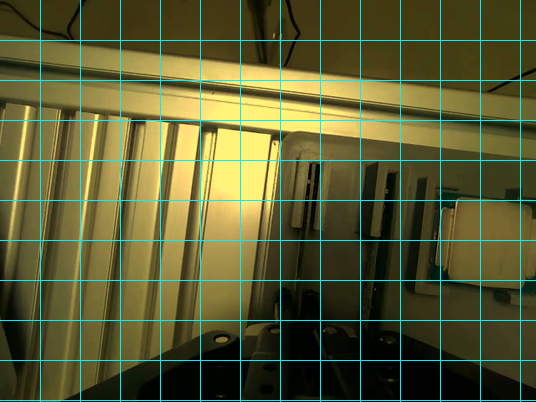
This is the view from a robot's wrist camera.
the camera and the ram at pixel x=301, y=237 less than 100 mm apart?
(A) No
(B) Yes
A
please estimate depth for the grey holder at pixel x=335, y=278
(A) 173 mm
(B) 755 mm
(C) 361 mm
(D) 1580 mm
A
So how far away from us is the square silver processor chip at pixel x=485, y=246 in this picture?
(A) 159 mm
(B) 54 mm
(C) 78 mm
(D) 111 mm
A
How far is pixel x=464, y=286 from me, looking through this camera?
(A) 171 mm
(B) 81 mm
A
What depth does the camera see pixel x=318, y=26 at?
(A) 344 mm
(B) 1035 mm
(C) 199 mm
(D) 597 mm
B
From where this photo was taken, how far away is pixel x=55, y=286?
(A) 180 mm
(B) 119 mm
A
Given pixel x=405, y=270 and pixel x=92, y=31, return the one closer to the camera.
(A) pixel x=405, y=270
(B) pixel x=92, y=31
A
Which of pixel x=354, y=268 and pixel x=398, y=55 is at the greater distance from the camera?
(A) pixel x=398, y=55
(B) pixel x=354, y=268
A
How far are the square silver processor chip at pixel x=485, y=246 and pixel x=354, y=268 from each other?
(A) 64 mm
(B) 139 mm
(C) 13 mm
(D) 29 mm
A
